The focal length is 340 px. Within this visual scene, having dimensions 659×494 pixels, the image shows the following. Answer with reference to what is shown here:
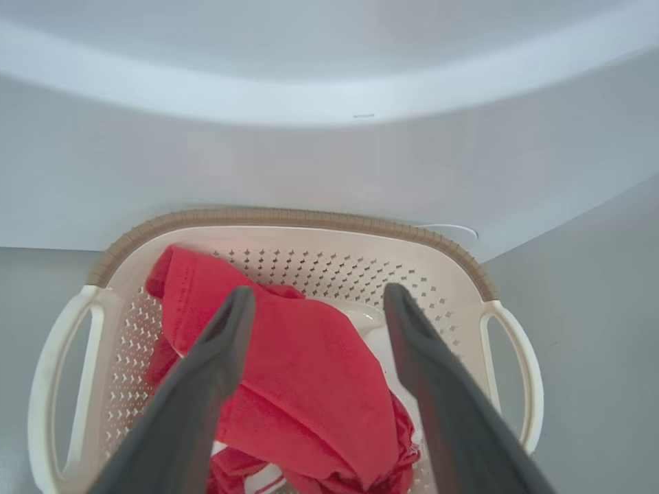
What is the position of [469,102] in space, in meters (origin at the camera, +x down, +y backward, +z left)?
(-0.067, -0.153, -0.065)

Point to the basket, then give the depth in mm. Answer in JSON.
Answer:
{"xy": [291, 219], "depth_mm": 243}

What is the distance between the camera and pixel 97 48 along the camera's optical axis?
12.9 centimetres

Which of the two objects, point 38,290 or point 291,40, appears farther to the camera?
point 38,290

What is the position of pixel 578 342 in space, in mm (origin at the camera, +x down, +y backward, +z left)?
(124, -438, -323)

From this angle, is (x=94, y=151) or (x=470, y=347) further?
(x=470, y=347)

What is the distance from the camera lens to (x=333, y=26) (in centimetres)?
13.1

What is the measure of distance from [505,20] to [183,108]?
14.3 cm

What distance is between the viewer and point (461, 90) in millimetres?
149

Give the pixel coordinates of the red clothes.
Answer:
[305, 384]

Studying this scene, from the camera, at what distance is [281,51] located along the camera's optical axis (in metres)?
0.140

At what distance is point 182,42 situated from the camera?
132mm

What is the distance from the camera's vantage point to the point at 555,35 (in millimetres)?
130

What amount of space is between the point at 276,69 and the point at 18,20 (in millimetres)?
100

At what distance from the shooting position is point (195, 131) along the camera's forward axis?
16.1 centimetres

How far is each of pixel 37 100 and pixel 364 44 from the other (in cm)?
14.5

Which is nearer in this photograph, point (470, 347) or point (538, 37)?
point (538, 37)

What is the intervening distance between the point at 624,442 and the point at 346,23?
1.840 feet

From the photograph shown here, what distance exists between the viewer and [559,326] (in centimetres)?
43.7
